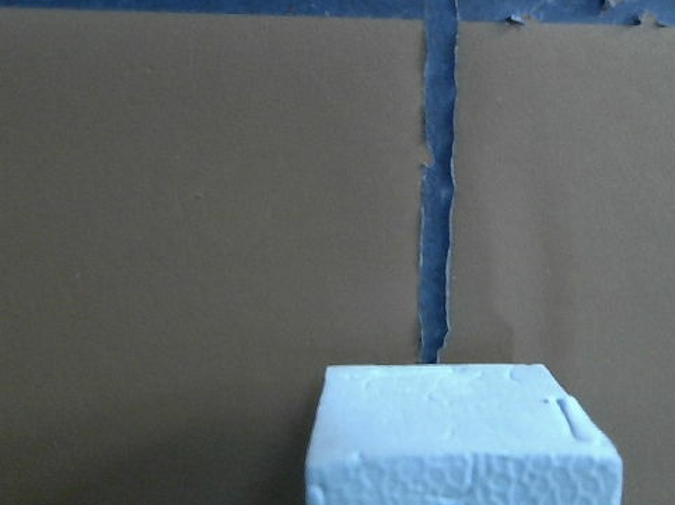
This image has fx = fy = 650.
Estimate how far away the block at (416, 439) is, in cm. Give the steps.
Actual span ≈ 6.0 cm
Edges: (311, 439), (607, 439)
Span in the image = 607 − 311 = 296 px
Distance from the camera = focal length × actual span ÷ span in the image = 650 × 6.0 ÷ 296 = 13.2 cm
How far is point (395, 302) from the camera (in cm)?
19.0
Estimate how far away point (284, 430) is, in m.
0.190
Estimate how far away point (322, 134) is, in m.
0.188
